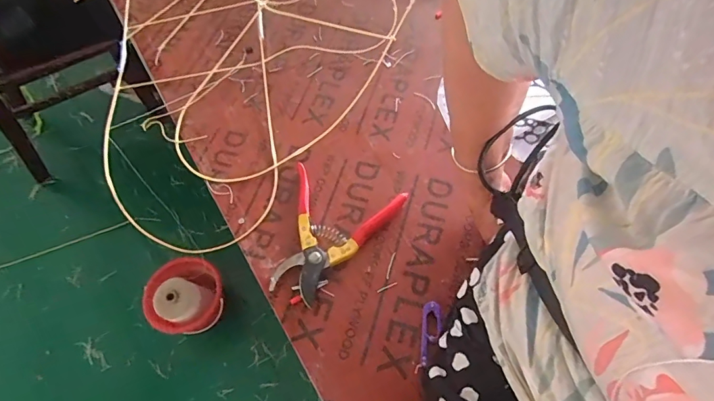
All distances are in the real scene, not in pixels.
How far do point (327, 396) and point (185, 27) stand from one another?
25.49 inches

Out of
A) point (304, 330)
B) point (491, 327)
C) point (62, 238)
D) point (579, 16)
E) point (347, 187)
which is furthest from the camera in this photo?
point (62, 238)

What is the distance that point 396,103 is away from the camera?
661 millimetres

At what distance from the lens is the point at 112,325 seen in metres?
1.181

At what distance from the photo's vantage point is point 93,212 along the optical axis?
138.9cm

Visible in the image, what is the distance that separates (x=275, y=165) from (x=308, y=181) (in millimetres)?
54

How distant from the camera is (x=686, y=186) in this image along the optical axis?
5.83 inches

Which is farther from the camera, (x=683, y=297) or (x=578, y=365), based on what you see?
(x=578, y=365)

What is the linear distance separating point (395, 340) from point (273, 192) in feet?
0.827

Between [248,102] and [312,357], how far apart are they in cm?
39.5

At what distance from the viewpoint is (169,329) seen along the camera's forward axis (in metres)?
1.063

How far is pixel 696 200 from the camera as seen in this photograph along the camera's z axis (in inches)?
5.70

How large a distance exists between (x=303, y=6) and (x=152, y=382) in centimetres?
98.1

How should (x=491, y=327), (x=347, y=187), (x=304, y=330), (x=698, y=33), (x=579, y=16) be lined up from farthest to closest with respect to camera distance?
(x=347, y=187), (x=304, y=330), (x=491, y=327), (x=579, y=16), (x=698, y=33)

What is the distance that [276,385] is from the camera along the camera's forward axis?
111.3cm

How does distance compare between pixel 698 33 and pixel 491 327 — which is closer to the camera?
pixel 698 33

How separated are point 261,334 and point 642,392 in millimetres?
1107

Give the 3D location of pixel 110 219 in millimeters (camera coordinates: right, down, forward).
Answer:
(-786, 62, 1386)

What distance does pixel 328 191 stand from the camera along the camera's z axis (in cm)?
59.2

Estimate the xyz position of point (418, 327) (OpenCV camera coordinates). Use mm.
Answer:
(70, 145, 498)

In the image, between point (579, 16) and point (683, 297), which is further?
point (579, 16)

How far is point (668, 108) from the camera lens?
15.0cm

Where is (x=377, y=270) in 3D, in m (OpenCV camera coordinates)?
(0.026, 0.086, 0.536)
